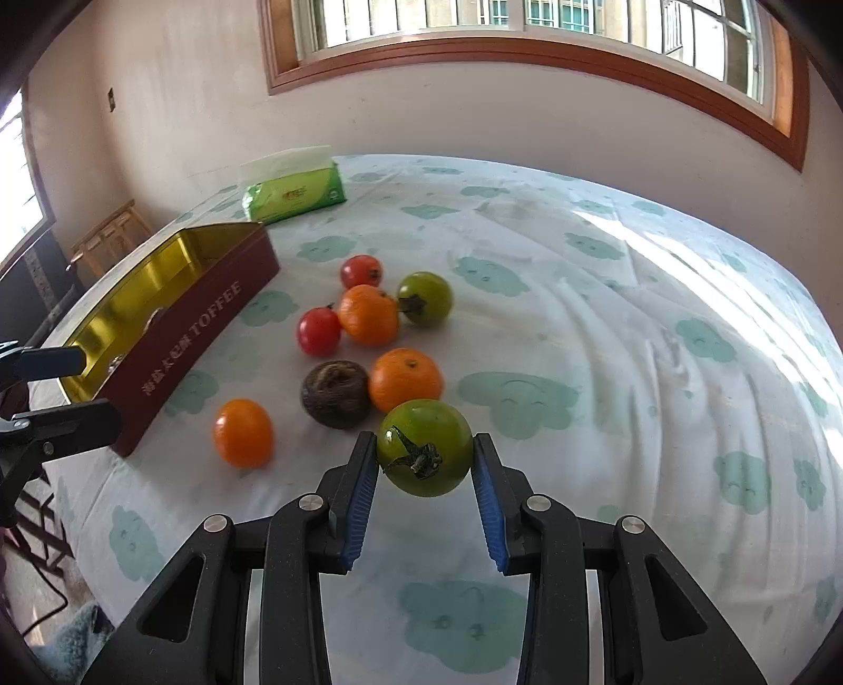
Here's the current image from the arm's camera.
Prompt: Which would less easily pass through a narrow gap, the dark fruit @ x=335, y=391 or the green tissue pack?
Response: The green tissue pack.

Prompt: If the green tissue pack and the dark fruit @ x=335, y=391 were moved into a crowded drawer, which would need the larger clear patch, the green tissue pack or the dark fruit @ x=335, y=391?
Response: The green tissue pack.

